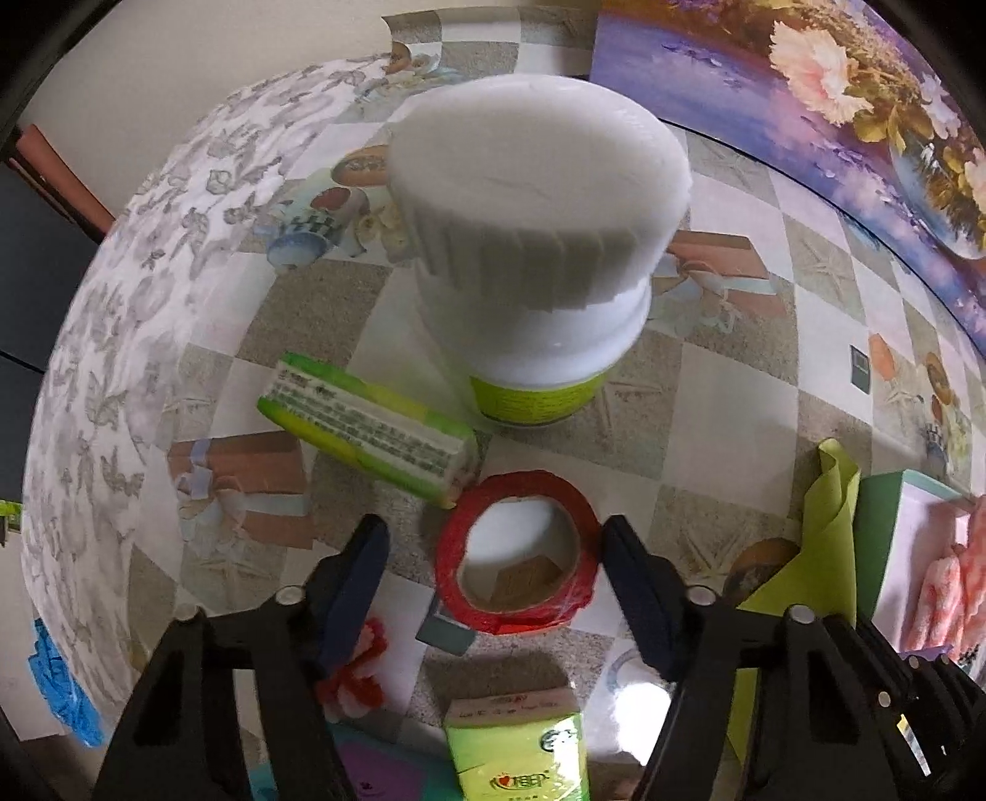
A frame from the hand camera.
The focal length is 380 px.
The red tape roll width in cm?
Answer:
5.2
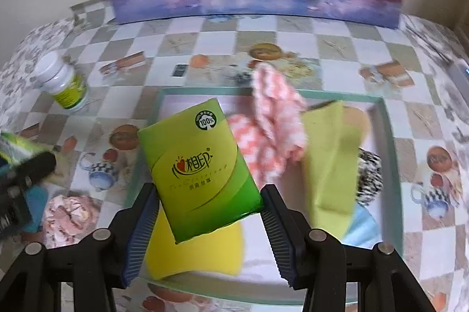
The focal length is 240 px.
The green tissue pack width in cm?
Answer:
4.3
